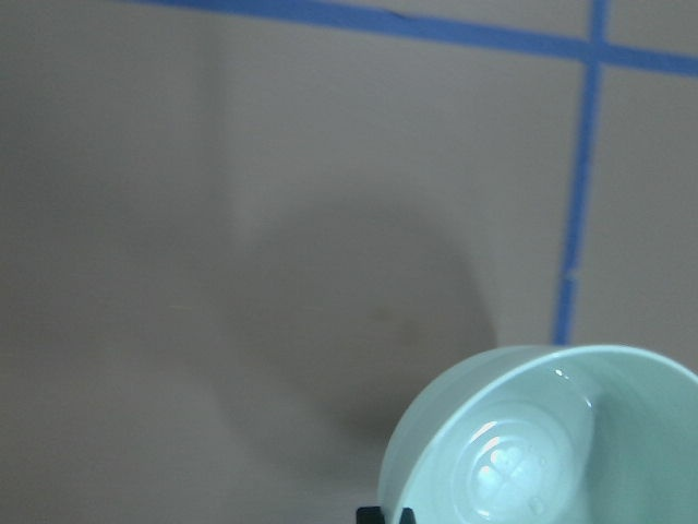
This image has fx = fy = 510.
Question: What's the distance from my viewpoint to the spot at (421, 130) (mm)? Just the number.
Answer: 212

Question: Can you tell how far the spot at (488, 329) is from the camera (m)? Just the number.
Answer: 0.231

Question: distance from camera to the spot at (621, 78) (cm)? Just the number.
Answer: 23.4

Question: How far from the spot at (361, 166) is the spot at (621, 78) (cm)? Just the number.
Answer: 13.2

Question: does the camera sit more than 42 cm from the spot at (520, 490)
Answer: No

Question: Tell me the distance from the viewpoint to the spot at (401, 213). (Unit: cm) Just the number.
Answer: 21.4

